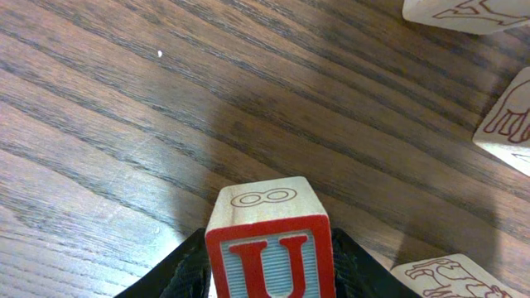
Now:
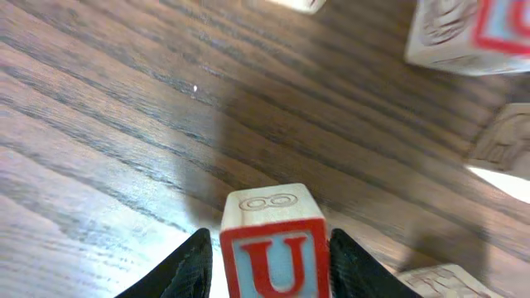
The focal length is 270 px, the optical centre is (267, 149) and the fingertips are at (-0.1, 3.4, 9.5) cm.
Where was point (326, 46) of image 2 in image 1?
[308, 2]
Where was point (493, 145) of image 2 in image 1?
[504, 114]
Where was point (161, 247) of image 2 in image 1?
[129, 235]
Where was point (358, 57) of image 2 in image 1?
[346, 14]
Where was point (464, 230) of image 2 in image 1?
[472, 216]
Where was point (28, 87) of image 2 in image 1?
out of view
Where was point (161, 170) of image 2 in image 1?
[124, 149]
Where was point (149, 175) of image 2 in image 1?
[111, 154]
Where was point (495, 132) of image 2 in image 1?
[507, 101]
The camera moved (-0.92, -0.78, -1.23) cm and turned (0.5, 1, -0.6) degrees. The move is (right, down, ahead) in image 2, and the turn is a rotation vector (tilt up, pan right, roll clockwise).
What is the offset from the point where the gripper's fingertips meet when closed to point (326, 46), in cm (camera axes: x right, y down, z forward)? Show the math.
In image 1: (308, 2)
Lens distortion: small
Corrected for the turn = (308, 2) rotated by (-0.5, -1, 0.6) degrees = (305, 6)
Parallax in y = 6 - 46 = -40 px
Pixels from centre = 6 - 149 = -143 px
Depth = (focal length × move down - pixels from centre × move ahead) / parallax = (270 × (-0.78) - (-143) × (-1.23)) / (-40) = (-210.6 - 175.89) / (-40) = -386.49 / (-40) = 9.7 cm
Right of the camera = (x - centre x) × depth / focal length = (326 - 267) × 9.7 / 270 = 2.1 cm
Down from the camera = (y - centre y) × depth / focal length = (46 - 149) × 9.7 / 270 = -3.7 cm
Offset = (right, down, depth) - fingertips = (2.1, -3.7, 9.7) - (-0.1, 3.4, 9.5) = (2.2, -7.1, 0.2) cm
Between the fingers? no
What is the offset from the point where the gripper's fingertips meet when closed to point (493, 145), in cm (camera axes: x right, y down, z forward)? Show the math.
In image 1: (504, 114)
Lens distortion: small
Corrected for the turn = (504, 114) rotated by (-0.5, -1, 0.6) degrees = (496, 119)
Parallax in y = 119 - 145 = -26 px
Pixels from centre = 119 - 149 = -30 px
Depth = (focal length × move down - pixels from centre × move ahead) / parallax = (270 × (-0.78) - (-30) × (-1.23)) / (-26) = (-210.6 - 36.9) / (-26) = -247.5 / (-26) = 9.5 cm
Right of the camera = (x - centre x) × depth / focal length = (493 - 267) × 9.5 / 270 = 8.0 cm
Down from the camera = (y - centre y) × depth / focal length = (145 - 149) × 9.5 / 270 = -0.1 cm
Offset = (right, down, depth) - fingertips = (8.0, -0.1, 9.5) - (-0.1, 3.4, 9.5) = (8.1, -3.5, 0.0) cm
Between the fingers? no
